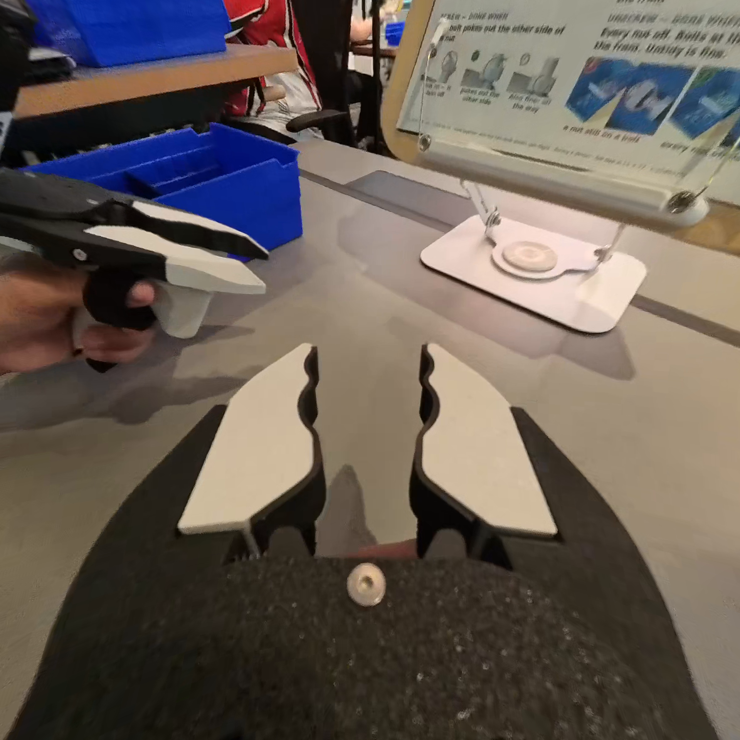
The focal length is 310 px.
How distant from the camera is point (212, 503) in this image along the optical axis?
0.065 m

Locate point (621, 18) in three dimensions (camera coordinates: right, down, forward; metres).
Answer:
(0.162, -0.225, 0.199)

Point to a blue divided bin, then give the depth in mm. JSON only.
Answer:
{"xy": [240, 200], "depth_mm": 347}

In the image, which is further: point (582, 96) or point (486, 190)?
point (486, 190)

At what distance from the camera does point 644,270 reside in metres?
0.358

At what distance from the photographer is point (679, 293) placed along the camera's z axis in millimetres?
336

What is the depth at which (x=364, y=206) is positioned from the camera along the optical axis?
498mm

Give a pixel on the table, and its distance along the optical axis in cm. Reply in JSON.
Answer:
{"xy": [360, 304], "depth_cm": 34.3}

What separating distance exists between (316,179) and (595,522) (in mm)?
660

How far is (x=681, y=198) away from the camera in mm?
187

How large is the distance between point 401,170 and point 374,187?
93 mm

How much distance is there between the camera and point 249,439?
80mm

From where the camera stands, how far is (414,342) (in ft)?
0.999

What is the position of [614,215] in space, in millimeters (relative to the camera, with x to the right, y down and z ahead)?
(171, -108, 217)

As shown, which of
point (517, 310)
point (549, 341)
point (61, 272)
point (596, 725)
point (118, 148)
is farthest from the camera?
point (118, 148)

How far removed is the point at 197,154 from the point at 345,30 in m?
1.107

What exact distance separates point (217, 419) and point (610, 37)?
328 millimetres

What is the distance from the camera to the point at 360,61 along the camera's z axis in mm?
2767

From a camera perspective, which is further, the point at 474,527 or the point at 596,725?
the point at 474,527
